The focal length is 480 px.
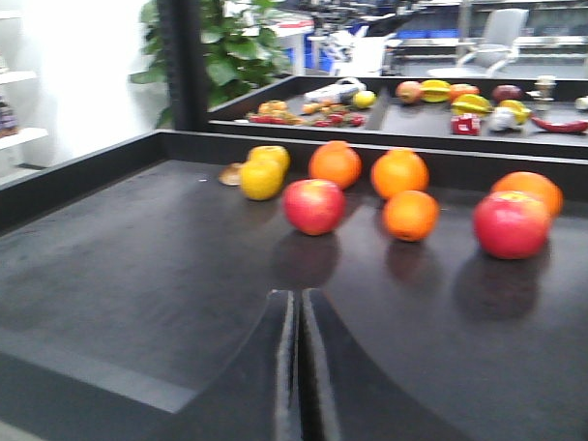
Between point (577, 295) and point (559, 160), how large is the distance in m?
0.345

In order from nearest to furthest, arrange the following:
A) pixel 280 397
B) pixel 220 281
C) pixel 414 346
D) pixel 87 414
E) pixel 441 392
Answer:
pixel 280 397 → pixel 87 414 → pixel 441 392 → pixel 414 346 → pixel 220 281

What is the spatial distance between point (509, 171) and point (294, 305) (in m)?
0.868

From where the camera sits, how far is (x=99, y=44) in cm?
249.1

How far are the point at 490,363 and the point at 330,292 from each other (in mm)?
204

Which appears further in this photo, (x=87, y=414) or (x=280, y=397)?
(x=87, y=414)

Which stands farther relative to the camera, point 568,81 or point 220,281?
point 568,81

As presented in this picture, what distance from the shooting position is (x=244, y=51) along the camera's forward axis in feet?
8.004

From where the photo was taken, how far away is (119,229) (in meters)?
0.817

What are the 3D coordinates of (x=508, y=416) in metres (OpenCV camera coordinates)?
(0.188, 0.173, 0.430)

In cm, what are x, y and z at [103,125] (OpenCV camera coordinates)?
(-104.8, -52.6, 263.7)

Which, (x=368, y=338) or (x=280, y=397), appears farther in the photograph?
(x=368, y=338)

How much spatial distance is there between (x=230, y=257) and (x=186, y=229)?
0.136 metres

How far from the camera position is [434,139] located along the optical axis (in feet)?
3.294

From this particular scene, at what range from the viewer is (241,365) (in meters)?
0.083

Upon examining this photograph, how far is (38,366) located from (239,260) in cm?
32.4

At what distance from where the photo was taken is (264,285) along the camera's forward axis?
2.094 ft

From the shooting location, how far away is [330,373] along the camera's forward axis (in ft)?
0.261

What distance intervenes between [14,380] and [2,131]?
2.446 meters

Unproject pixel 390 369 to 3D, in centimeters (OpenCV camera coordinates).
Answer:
(9.7, 15.1, 48.8)

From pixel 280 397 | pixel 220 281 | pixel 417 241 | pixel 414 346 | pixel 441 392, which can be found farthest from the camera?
pixel 417 241

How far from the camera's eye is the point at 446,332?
1.761ft

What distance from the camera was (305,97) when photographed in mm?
1788
